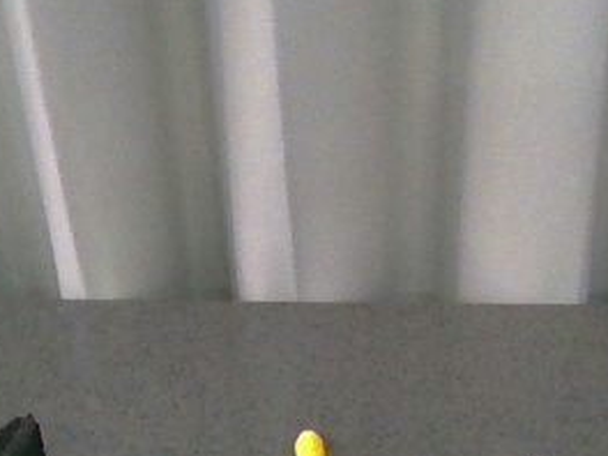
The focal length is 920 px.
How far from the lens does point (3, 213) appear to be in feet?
2.320

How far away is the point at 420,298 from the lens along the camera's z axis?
70.2 centimetres

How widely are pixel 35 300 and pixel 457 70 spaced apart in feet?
1.114

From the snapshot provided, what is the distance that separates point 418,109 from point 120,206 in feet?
0.717

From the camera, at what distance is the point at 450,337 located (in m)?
0.611

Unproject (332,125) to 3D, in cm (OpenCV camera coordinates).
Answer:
(1.9, -6.7, 60.2)

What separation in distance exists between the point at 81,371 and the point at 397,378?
0.203 metres

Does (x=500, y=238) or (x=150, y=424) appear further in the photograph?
(x=500, y=238)

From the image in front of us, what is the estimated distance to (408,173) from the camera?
65.2 centimetres

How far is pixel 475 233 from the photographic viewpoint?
0.646 m

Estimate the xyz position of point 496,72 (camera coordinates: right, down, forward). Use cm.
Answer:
(12.2, -9.9, 58.1)

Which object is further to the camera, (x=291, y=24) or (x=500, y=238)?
(x=500, y=238)

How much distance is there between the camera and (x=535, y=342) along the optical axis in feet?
1.974

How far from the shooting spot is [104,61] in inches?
23.60

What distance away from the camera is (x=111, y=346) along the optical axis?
2.026 ft

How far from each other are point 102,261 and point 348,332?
187mm

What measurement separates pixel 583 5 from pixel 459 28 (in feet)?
0.271

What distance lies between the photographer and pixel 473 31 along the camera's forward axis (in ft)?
1.905

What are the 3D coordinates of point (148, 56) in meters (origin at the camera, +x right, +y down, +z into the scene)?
(-0.103, -0.114, 0.616)

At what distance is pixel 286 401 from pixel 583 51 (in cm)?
28.0
